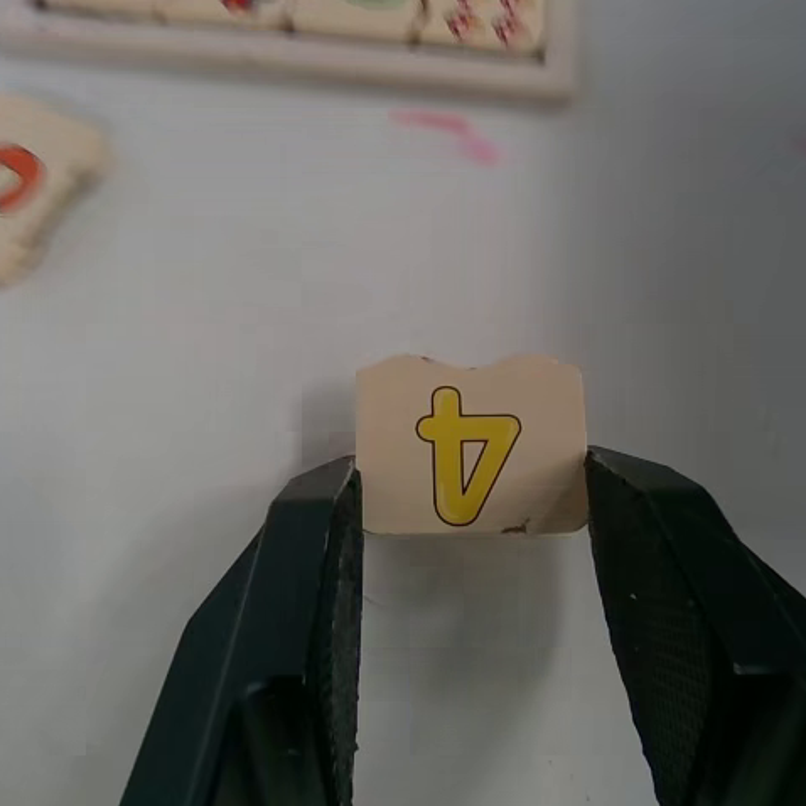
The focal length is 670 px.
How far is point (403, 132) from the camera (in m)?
0.137
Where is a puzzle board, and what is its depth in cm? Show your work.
Location: (508, 49)
Edges: (10, 51), (575, 51)
Size in pixels = 575 - 10 = 565 px
Real size ≈ 12.2 cm
Depth = focal length · real size / size in pixels = 670 · 12.2 / 565 = 14.5 cm
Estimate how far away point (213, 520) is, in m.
0.107
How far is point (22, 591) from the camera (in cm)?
10.1
